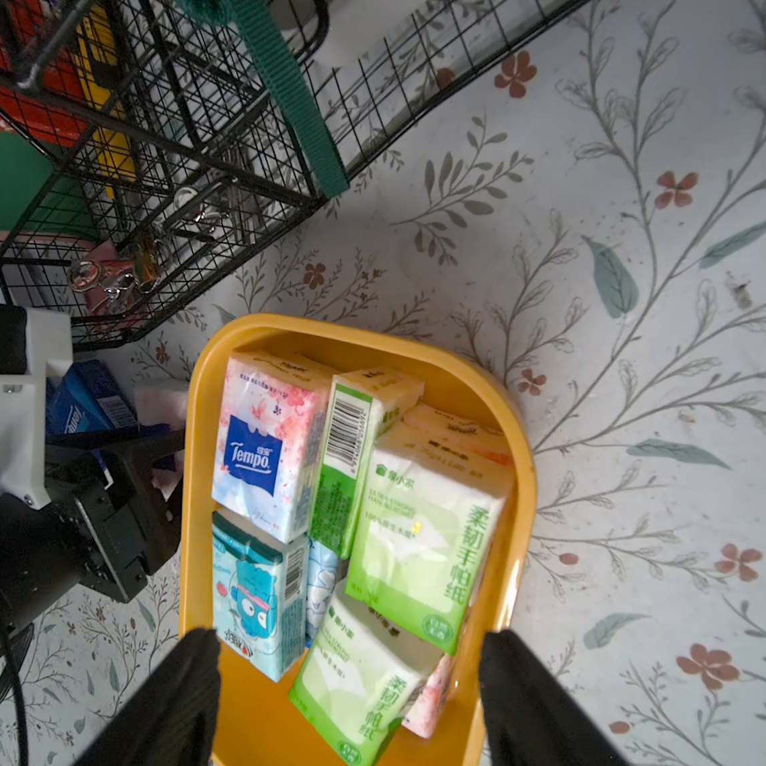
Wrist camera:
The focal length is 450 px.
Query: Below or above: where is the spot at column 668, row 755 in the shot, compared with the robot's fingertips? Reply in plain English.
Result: The spot at column 668, row 755 appears below the robot's fingertips in the shot.
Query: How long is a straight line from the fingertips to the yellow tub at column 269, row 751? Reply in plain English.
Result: Straight-line range from the fingertips to the yellow tub at column 269, row 751: 22.7 cm.
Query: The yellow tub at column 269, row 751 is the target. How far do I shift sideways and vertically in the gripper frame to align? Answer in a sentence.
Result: To line the gripper up with the yellow tub at column 269, row 751 in its own frame, it should move 5.1 cm to the left and 20.3 cm down.
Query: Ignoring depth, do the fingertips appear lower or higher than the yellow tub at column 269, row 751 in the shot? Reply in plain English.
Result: The fingertips are higher in the shot.
